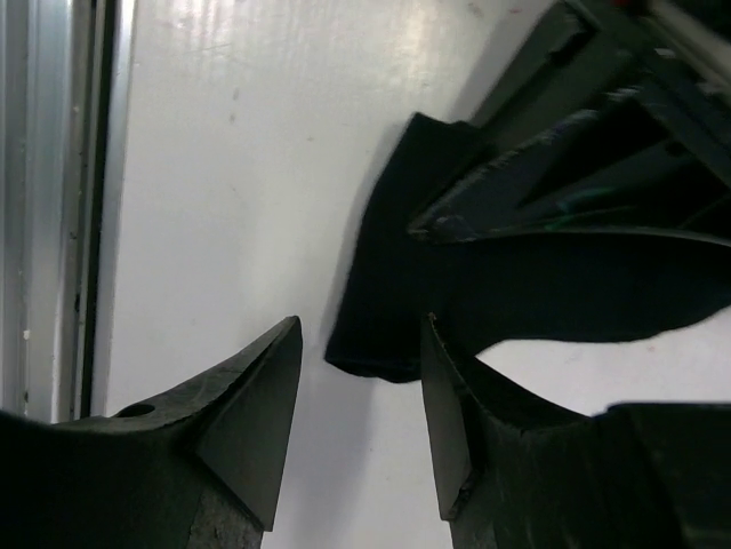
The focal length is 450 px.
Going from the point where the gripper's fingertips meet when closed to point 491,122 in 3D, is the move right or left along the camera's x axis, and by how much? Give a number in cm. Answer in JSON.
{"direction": "right", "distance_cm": 4.1}

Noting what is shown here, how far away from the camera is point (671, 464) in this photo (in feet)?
0.103

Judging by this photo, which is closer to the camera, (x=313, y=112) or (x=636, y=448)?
(x=636, y=448)

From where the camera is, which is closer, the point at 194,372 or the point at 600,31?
the point at 600,31

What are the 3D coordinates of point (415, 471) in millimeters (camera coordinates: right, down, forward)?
(19, 93, 209)

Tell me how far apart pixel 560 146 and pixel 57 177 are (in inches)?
6.26

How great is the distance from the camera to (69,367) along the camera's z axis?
0.168 metres

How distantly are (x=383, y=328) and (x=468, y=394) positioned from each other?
9.8 cm

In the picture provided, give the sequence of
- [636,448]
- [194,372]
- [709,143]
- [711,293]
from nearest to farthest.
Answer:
[636,448]
[709,143]
[194,372]
[711,293]

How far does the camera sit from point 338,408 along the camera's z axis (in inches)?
7.57

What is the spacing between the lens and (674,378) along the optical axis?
0.718ft

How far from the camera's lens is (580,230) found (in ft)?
0.484

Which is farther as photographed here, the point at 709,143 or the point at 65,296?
the point at 65,296

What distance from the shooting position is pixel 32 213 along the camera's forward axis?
0.491 ft

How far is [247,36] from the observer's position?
14.7 centimetres

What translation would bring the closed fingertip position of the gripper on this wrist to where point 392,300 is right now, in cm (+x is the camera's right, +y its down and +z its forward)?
(1.2, -0.7, 2.8)

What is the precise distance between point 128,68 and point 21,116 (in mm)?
37

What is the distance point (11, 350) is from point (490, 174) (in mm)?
178

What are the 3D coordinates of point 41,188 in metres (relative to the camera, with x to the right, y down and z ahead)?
(-0.111, -0.028, 0.148)

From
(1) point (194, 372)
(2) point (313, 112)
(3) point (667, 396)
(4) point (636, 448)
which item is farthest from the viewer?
(3) point (667, 396)

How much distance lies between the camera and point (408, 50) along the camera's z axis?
0.156 m

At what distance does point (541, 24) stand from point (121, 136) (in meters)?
0.139

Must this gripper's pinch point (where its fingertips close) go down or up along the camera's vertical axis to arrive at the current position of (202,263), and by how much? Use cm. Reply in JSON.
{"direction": "up", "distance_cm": 2.2}

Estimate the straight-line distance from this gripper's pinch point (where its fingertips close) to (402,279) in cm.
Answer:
3.5

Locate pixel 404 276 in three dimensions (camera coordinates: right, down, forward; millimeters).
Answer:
(12, 2, 175)

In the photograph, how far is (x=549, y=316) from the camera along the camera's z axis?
0.633 ft

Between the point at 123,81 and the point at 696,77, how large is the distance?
160mm
